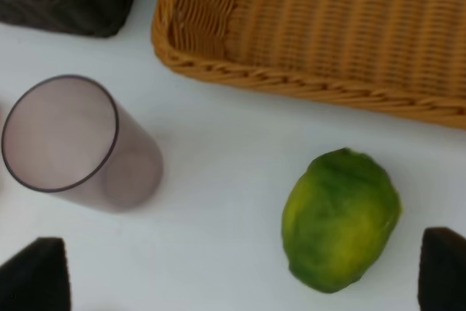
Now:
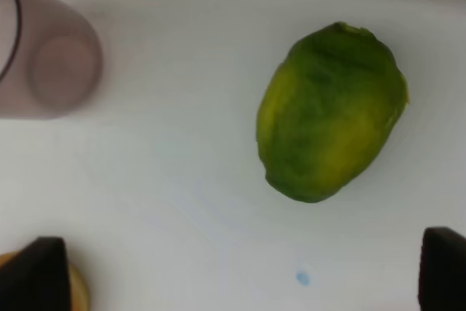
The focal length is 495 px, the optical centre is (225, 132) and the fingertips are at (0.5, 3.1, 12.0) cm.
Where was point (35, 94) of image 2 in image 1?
[106, 193]
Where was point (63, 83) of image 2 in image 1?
[133, 184]
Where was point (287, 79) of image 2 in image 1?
[306, 186]
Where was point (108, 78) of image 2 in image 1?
[165, 185]
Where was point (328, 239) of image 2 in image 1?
out of view
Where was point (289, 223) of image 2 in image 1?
out of view
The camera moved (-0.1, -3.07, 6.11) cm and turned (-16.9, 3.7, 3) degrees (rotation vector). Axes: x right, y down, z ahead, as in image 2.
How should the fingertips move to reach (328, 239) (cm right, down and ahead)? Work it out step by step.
In image 1: out of view, so can't triangulate
Depth by eye ≈ 23.7 cm
Right of the camera = (x - centre x) · depth / focal length = (328 - 225) · 23.7 / 495 = 4.9 cm
Down from the camera = (y - centre y) · depth / focal length = (239 - 132) · 23.7 / 495 = 5.1 cm
From the fingertips = (right, down, depth) - fingertips = (4.9, 5.1, 23.7) - (0.5, 3.1, 12.0) = (4.4, 2.0, 11.7) cm
Between the fingers? no
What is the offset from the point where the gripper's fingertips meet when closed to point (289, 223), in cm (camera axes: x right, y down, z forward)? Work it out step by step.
In image 1: out of view, so can't triangulate
Depth by eye ≈ 23.9 cm
Right of the camera = (x - centre x) · depth / focal length = (289 - 225) · 23.9 / 495 = 3.1 cm
Down from the camera = (y - centre y) · depth / focal length = (223 - 132) · 23.9 / 495 = 4.4 cm
From the fingertips = (right, down, depth) - fingertips = (3.1, 4.4, 23.9) - (0.5, 3.1, 12.0) = (2.6, 1.3, 11.9) cm
Between the fingers? no
